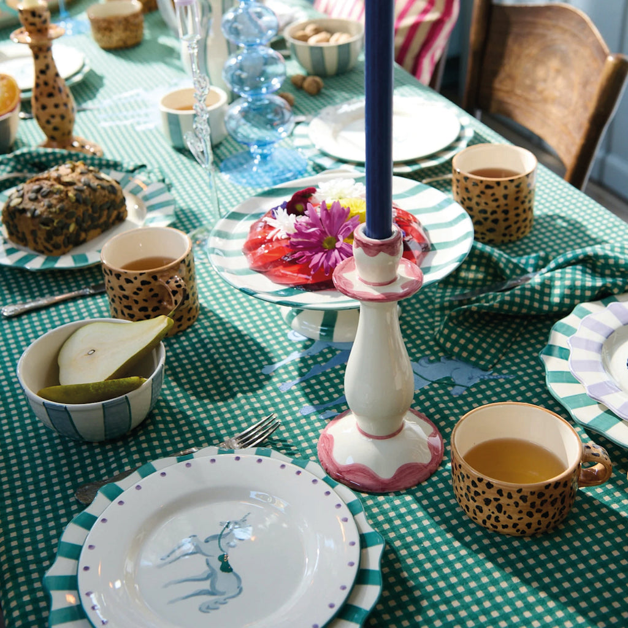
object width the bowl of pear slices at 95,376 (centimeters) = 13
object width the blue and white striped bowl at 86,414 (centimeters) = 12
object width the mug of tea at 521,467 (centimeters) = 12
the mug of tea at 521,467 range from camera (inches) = 35
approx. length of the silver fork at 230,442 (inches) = 7
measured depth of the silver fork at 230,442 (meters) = 0.96
